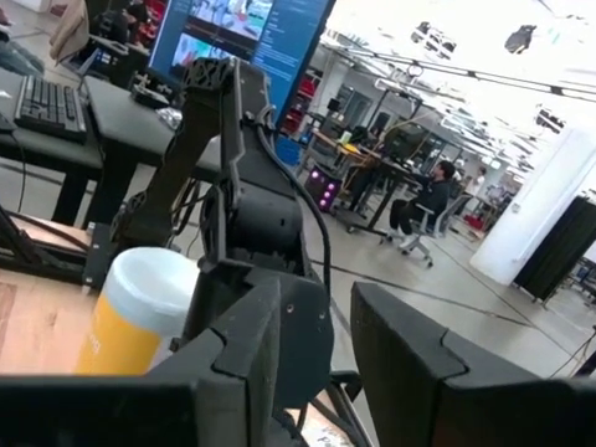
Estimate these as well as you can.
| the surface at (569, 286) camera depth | 5.91 m |
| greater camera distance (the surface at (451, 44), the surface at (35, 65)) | the surface at (451, 44) |
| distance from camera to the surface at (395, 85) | 5.94 m |
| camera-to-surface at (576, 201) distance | 5.67 m |
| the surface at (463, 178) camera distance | 5.93 m |
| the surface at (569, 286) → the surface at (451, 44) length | 3.80 m |
